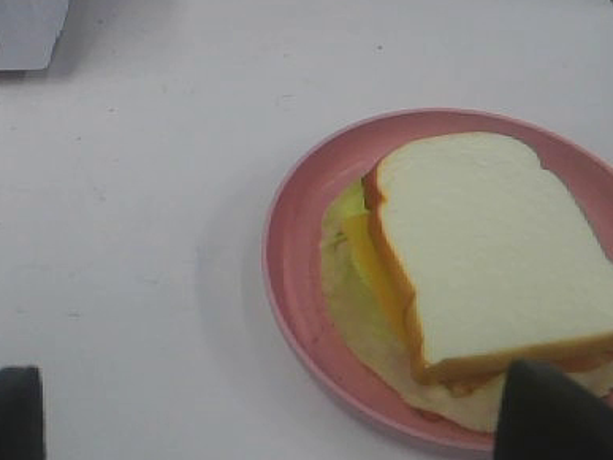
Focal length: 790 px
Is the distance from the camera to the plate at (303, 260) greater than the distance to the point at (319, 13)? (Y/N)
N
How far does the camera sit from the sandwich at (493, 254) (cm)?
I'd say 37.4 centimeters.
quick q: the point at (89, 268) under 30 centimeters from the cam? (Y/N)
N
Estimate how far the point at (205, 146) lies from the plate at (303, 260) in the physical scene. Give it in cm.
My estimate is 11.4 centimeters.
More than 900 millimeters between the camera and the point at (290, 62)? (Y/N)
N
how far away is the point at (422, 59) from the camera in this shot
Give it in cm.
It's roughly 54.4 centimeters from the lens.
